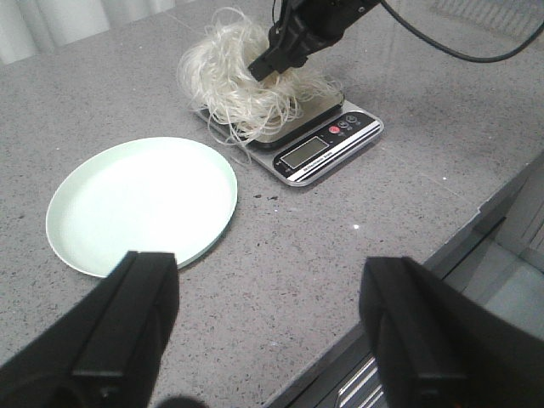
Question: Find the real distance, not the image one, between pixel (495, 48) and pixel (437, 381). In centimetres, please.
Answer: Roughly 67.1 centimetres in a straight line.

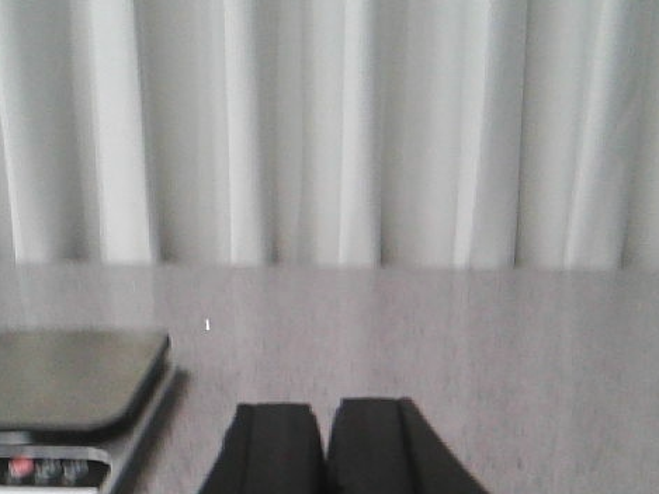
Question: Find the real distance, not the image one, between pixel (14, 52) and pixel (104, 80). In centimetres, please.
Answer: Roughly 10.0 centimetres in a straight line.

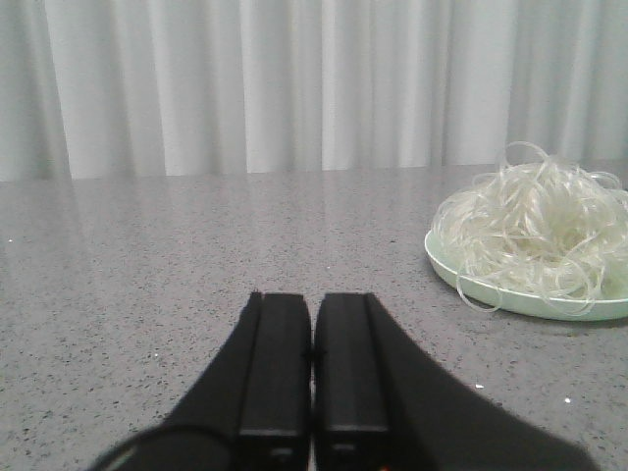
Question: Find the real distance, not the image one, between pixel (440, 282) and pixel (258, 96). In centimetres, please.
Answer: Roughly 48.5 centimetres in a straight line.

